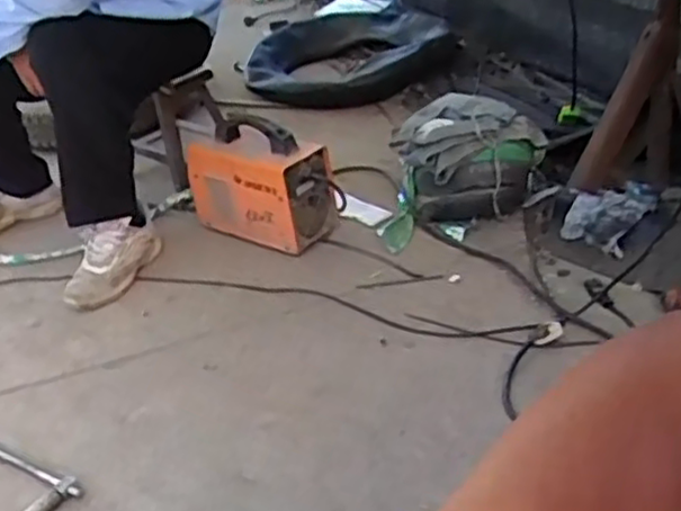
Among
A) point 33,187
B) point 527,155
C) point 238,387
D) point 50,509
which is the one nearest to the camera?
point 50,509

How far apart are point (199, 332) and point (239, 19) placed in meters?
1.07

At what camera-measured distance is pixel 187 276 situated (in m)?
1.45

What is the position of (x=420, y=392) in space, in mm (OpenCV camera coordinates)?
(115, 196, 1139)

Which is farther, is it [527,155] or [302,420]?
[527,155]

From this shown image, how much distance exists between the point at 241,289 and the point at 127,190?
27.6cm

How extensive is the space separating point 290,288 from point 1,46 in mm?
617

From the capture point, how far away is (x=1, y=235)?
1639 mm

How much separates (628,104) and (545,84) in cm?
27.1

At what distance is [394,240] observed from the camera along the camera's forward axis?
1427 mm

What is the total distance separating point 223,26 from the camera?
2.05 meters

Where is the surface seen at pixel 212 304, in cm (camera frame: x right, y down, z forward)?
(-22.2, 8.5, 137.3)

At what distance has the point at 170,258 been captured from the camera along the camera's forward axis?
1504mm

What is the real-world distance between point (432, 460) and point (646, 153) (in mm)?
661

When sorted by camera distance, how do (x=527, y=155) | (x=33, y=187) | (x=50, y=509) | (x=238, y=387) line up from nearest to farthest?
(x=50, y=509) → (x=238, y=387) → (x=527, y=155) → (x=33, y=187)

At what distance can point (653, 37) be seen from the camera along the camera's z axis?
3.710 feet

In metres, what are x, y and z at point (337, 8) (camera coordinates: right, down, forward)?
(-0.008, -0.581, 1.865)

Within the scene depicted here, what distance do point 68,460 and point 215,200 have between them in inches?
22.57

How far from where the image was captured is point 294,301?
1.34m

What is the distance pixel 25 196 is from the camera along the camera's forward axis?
5.374ft

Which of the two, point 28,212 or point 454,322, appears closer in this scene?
point 454,322

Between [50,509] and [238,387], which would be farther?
[238,387]

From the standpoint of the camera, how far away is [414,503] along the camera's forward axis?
0.98m
